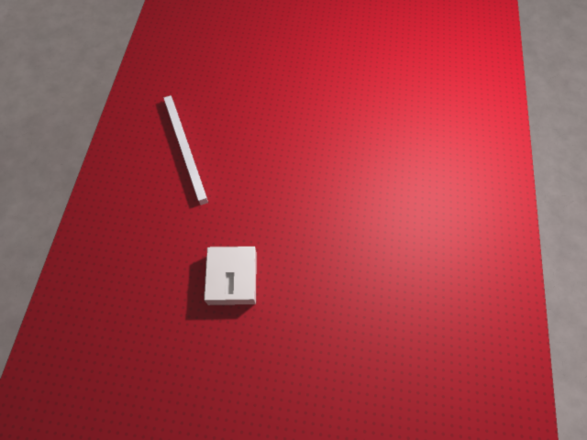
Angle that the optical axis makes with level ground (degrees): 67
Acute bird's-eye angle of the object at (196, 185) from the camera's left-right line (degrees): 69
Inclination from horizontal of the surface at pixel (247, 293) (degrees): 0
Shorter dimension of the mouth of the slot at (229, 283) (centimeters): 1
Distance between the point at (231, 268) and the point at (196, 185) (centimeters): 14
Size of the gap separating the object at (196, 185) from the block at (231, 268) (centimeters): 8
